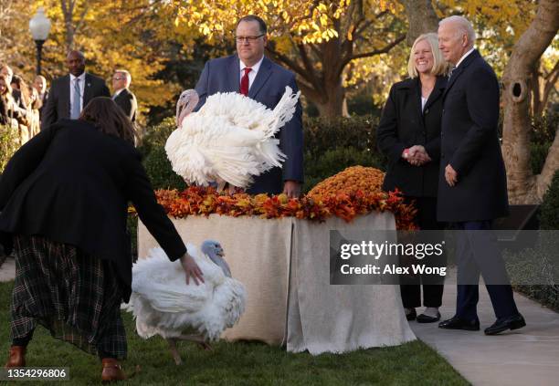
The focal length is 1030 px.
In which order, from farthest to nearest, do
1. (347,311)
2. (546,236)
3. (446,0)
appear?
(446,0) > (546,236) > (347,311)

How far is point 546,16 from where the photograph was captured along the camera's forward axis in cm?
1192

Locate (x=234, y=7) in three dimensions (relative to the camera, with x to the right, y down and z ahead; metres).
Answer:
(-0.77, -3.16, 17.45)

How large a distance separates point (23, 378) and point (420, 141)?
344 cm

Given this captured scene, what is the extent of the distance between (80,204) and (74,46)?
29.6 meters

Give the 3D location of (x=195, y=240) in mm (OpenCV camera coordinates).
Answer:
(-561, 319, 6887)

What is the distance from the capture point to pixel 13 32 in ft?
115

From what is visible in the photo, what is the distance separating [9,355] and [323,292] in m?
1.99

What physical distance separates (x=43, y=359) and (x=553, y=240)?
5351 millimetres

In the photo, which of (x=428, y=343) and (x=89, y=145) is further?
(x=428, y=343)

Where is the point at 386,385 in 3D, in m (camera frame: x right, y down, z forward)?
(0.60, 1.08, 5.75)

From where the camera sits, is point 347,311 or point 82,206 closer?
point 82,206

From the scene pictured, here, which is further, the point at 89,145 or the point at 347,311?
the point at 347,311

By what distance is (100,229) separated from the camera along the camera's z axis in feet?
18.1

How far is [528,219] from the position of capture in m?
11.5

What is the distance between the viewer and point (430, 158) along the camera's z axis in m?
7.50

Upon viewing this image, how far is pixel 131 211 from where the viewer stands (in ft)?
25.7

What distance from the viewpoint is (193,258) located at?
5.93 metres

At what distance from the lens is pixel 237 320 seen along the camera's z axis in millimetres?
6195

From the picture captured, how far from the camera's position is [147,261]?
19.9ft

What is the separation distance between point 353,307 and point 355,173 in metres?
4.16

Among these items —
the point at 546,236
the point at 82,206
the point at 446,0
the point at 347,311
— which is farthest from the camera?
the point at 446,0

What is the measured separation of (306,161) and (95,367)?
9.08m
